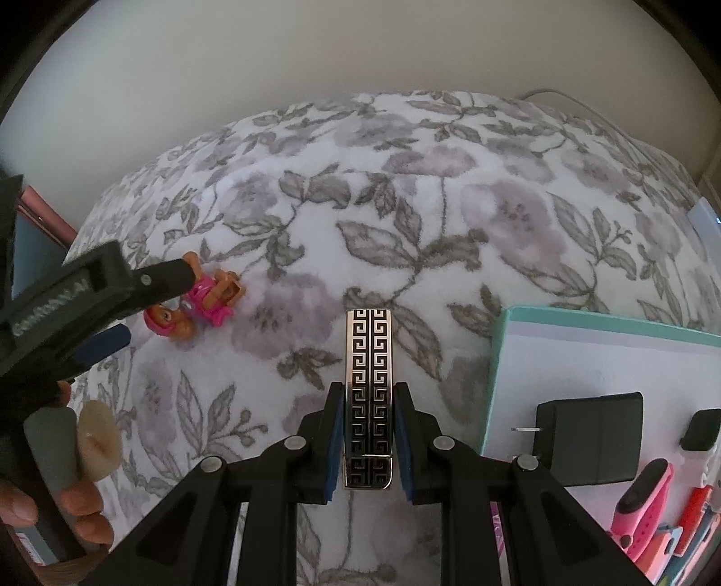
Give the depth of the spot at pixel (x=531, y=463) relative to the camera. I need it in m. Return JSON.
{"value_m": 0.063}
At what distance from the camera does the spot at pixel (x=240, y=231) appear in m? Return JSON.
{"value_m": 0.198}
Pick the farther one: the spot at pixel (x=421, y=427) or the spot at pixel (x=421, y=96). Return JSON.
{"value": "spot at pixel (x=421, y=96)"}
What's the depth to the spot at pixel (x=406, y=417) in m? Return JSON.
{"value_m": 0.093}
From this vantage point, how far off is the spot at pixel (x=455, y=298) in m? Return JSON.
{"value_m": 0.144}
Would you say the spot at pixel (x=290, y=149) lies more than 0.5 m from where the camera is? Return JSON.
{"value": false}
